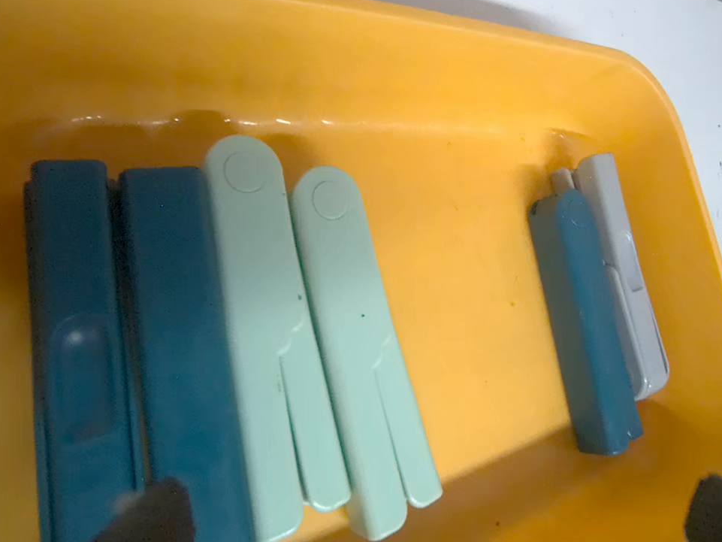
### If I'm looking through this camera, how far away is pixel x=303, y=122?
0.24 meters

### If I'm looking through this camera, how far away is pixel x=499, y=393?
0.27 meters

### If I'm looking through this camera, how far away is pixel x=621, y=402?
0.28 meters

### If I'm looking through this camera, how far away is pixel x=683, y=469?
0.28 meters

### If I'm looking through this camera, how far away is pixel x=531, y=271?
0.30 meters

### If I'm looking through this camera, how far away is pixel x=188, y=327?
0.19 meters

